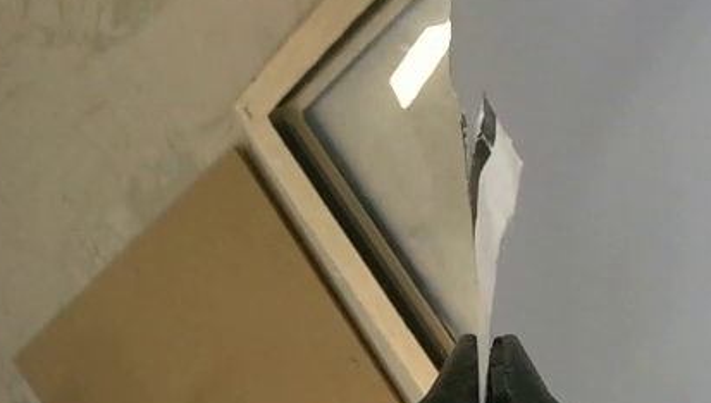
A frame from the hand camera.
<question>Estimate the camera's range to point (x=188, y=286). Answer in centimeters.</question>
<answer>42.4</answer>
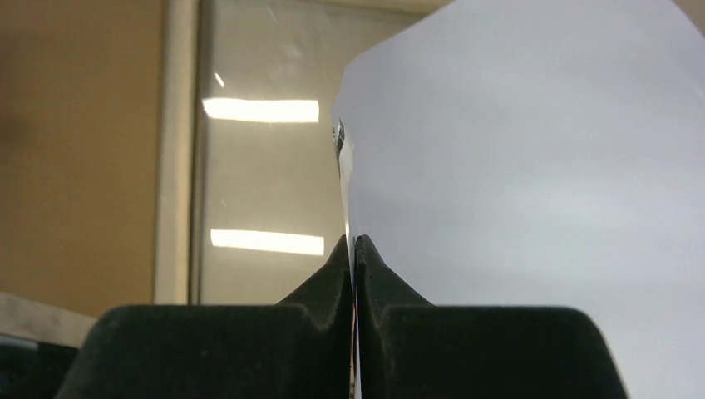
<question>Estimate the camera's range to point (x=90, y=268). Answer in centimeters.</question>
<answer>45.3</answer>
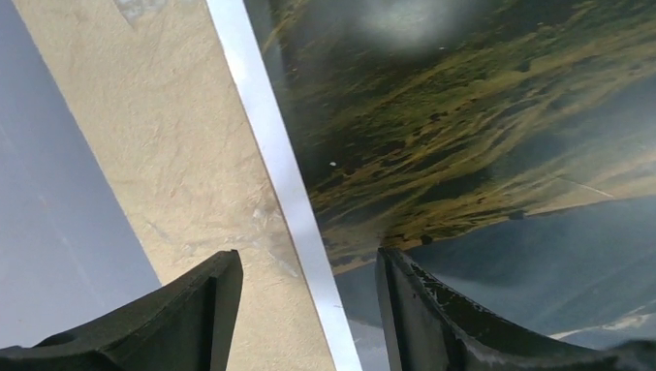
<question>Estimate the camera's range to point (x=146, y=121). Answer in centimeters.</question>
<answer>16.8</answer>
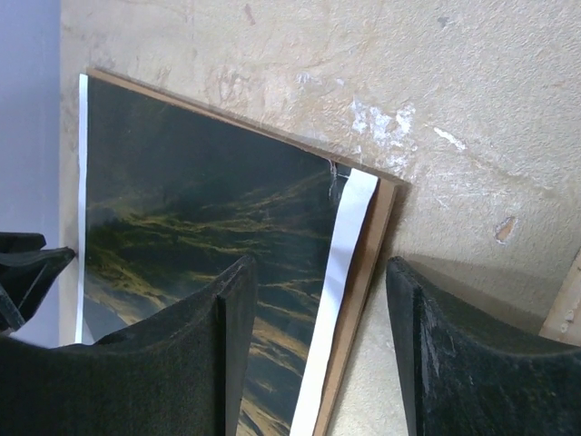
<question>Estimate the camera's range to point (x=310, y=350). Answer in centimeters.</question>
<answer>18.4</answer>
